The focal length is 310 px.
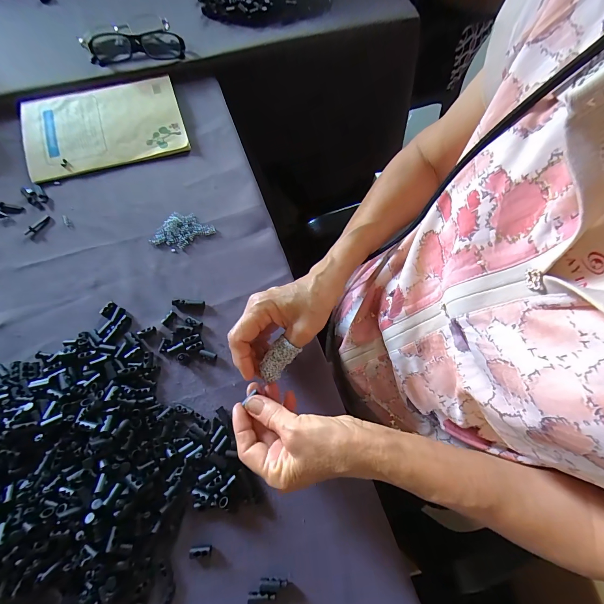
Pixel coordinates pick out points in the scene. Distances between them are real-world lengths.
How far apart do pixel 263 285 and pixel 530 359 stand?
0.882ft

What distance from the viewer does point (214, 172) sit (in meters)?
0.426

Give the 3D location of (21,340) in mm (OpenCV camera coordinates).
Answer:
(-309, 42, 337)

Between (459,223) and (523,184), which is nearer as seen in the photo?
(523,184)

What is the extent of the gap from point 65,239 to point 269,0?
0.500 meters

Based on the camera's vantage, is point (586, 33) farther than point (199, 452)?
No

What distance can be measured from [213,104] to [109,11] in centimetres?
23.4

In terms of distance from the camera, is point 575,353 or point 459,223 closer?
point 575,353

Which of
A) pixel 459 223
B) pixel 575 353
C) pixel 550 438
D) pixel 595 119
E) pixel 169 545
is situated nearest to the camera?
pixel 595 119

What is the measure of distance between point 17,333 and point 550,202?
0.490 metres

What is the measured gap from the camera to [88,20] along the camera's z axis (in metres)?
0.491

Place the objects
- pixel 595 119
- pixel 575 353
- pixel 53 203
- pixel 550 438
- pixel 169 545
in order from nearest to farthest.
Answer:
pixel 595 119, pixel 575 353, pixel 550 438, pixel 169 545, pixel 53 203

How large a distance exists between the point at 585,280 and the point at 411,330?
0.134 meters

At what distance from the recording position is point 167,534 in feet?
0.905

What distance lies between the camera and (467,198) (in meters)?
0.202

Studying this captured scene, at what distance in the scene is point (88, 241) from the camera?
38.1 centimetres

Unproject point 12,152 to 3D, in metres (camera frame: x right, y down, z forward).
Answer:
(-0.410, -0.211, 0.432)

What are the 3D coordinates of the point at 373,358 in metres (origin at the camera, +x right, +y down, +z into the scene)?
(0.080, 0.063, 0.340)

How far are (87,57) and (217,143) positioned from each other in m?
0.246

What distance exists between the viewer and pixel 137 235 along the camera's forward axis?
387mm

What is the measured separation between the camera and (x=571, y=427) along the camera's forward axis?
0.161 m

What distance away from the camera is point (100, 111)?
1.428 feet

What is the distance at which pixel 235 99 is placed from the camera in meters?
0.582
